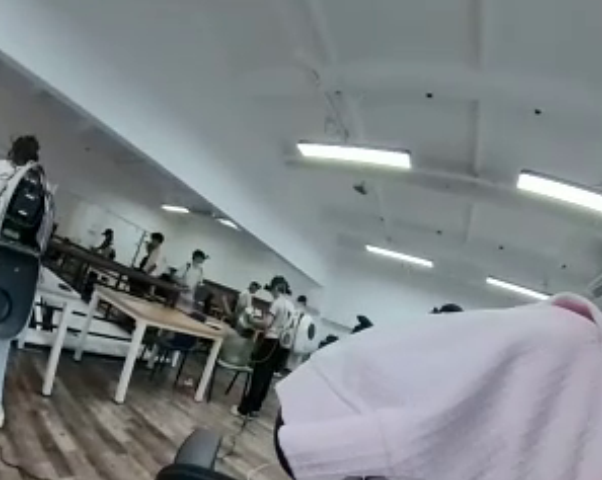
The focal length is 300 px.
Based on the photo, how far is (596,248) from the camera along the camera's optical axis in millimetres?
2964

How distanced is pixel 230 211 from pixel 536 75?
12.250ft

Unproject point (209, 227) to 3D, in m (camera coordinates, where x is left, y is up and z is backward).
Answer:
(1.743, 0.265, -6.029)

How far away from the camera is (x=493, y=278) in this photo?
4.244m

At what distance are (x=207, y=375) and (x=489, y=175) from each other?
3.849 metres

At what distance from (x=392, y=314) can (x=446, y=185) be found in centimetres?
249.2

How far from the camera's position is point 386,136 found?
369.6cm

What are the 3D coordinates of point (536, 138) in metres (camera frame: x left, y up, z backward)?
(-2.224, 1.151, -2.553)

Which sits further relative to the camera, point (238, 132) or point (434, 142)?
point (238, 132)

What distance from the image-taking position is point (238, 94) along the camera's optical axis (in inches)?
154.26

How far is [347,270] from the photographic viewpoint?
567.9 centimetres

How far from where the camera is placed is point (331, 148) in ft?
10.166

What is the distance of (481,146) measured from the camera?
3.047m

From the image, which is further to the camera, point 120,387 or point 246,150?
point 246,150

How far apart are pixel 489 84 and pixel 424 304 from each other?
12.002ft

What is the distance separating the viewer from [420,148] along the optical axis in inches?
140.98

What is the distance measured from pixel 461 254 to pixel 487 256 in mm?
471

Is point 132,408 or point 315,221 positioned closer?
point 132,408

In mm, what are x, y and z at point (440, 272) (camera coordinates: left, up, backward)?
(-2472, -496, -5085)

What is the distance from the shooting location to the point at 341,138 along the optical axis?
10.863ft

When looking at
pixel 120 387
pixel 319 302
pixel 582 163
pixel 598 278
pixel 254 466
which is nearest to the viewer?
pixel 254 466

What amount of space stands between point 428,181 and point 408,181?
0.261 metres

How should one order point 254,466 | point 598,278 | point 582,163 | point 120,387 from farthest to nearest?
point 598,278, point 582,163, point 120,387, point 254,466
